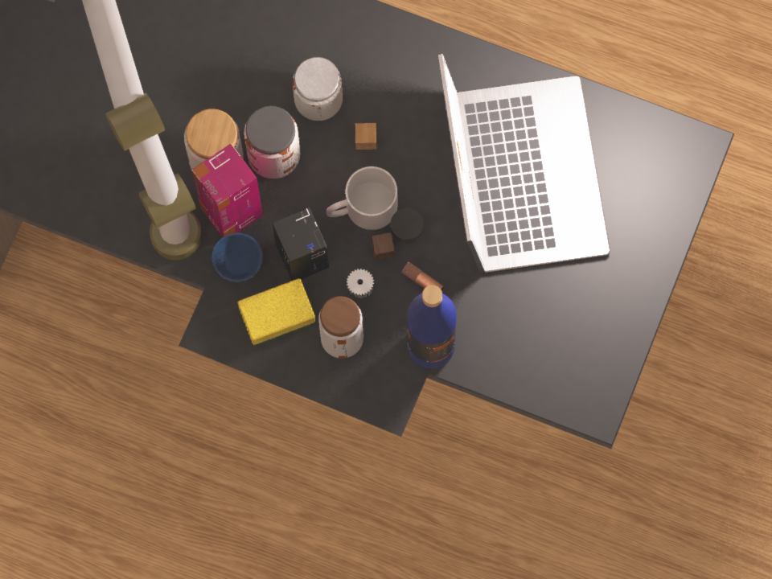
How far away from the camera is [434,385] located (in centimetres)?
565.9

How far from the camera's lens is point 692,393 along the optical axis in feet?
18.537

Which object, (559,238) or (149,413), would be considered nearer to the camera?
(559,238)

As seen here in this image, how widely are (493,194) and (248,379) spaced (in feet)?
3.188

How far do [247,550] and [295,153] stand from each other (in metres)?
1.035

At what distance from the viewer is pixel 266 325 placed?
4.775 metres

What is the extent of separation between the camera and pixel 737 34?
5.847 m

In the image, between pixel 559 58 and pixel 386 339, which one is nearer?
pixel 386 339

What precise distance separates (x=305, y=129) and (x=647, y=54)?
1.148 metres

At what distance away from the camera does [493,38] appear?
19.191 feet

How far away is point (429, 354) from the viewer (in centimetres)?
470.5

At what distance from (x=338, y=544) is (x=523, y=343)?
91.9 cm

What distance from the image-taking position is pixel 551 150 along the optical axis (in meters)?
4.880

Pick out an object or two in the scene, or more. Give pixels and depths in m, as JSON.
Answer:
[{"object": "block", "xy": [383, 246], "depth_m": 4.814}, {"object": "bottle", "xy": [431, 328], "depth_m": 4.593}]

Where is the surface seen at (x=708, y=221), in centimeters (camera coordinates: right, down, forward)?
(61.9, -13.1, 574.3)

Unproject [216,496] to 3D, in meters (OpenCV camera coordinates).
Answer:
(-0.317, 0.388, 5.604)

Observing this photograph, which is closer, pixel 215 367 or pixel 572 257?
pixel 572 257

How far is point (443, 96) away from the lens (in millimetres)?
4921
